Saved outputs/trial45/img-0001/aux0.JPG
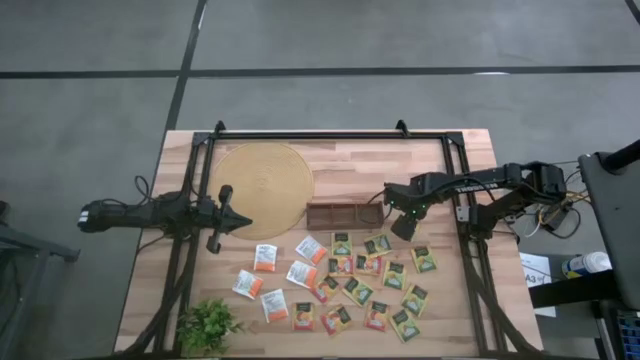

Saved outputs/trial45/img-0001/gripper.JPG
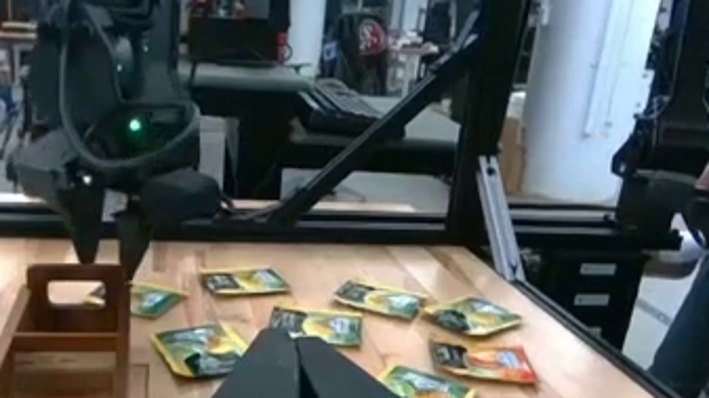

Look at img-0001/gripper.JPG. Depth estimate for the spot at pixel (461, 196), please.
0.76 meters
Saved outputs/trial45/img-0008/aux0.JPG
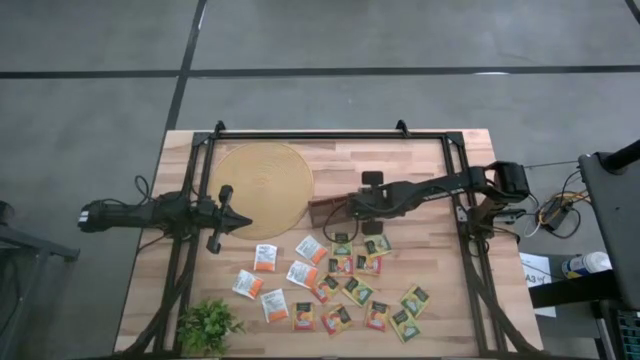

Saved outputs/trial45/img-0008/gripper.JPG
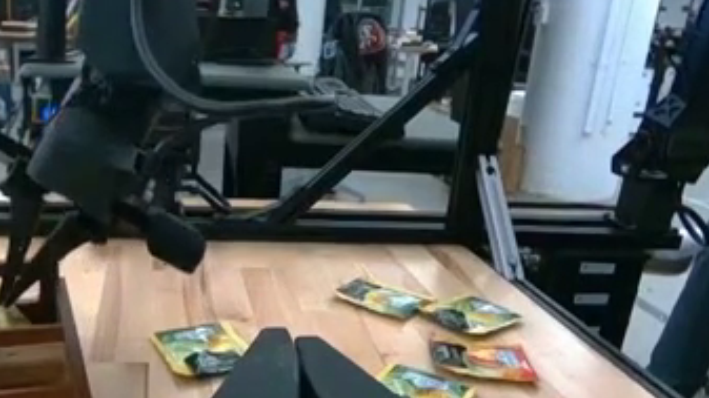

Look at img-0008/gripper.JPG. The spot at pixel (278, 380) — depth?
0.08 meters
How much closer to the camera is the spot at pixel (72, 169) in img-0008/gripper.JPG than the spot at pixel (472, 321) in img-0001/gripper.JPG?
0.21 meters
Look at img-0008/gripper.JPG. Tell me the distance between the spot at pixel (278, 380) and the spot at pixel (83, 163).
0.33 meters
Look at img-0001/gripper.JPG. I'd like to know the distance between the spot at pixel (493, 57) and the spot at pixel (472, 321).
0.28 meters
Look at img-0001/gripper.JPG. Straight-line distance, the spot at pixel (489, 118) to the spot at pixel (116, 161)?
0.44 meters
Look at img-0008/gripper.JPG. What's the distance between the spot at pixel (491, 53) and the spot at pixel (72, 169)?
0.47 meters
